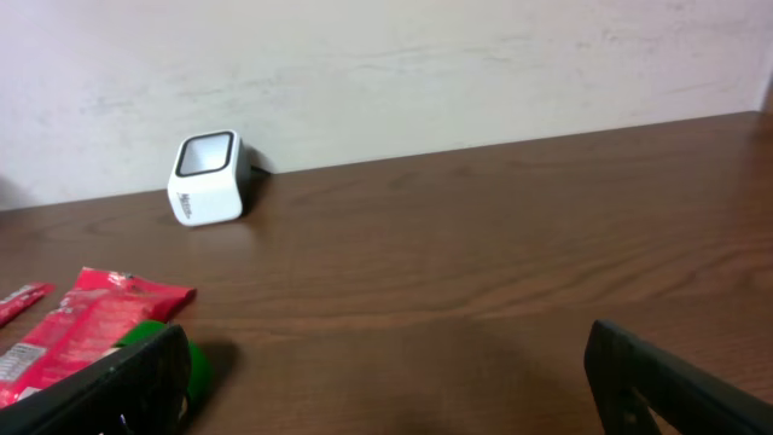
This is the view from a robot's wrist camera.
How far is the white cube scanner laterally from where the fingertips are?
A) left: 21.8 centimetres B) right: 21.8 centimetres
A)
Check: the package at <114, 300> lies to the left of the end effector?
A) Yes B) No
A)
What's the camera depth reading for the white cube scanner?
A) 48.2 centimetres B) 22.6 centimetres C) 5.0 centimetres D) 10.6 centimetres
A)
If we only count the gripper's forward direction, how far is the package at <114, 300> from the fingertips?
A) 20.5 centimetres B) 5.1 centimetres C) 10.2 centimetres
A)
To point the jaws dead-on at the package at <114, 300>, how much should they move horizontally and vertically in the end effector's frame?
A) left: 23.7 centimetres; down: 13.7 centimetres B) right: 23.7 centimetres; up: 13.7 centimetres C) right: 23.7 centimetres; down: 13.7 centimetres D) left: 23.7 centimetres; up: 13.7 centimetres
A)
